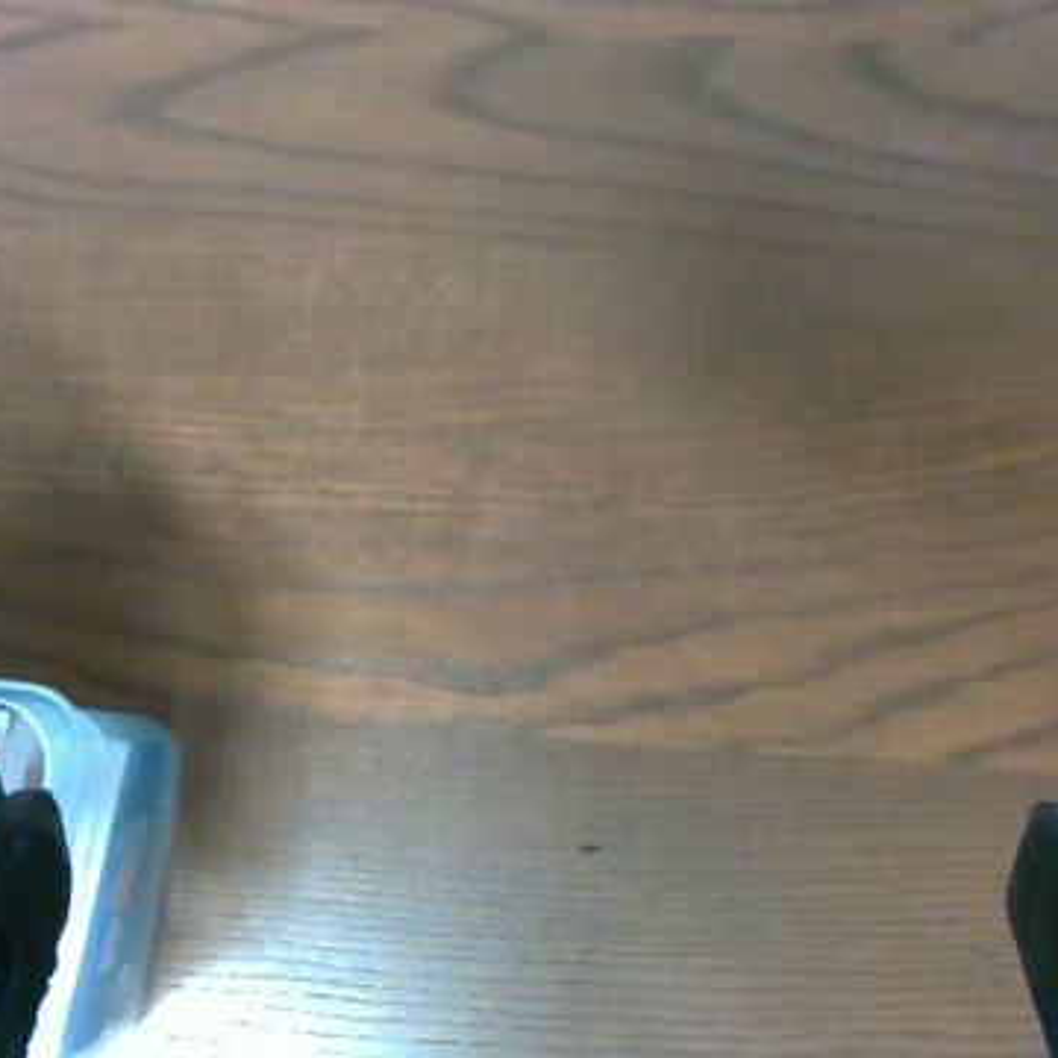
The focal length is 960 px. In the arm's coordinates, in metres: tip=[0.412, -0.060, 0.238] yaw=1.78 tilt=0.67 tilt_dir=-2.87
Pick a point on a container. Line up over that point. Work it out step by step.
Container: pixel (113, 765)
Going straight down, the gripper lands at: (576, 795)
Gap right in the picture: about -0.144 m
Gap up in the picture: about 0.008 m
Picture right, in the arm's axes = (cos(yaw), sin(yaw)) = (cos(1.78), sin(1.78)) = (-0.208, 0.978)
Picture up, in the arm's axes = (-sin(yaw), cos(yaw)) = (-0.978, -0.208)
Move = gap right * picture right + gap up * picture up = -0.144 * (-0.208, 0.978) + 0.008 * (-0.978, -0.208) = (0.022, -0.142) m
New position = tip + move = (0.412, -0.060) + (0.022, -0.142) = (0.434, -0.202) m
Distance to move = sqrt(0.022^2 + (-0.142)^2) = 0.144 m
Lined up before moving (within 0.02 m)? 0.144 >= 0.02, so no
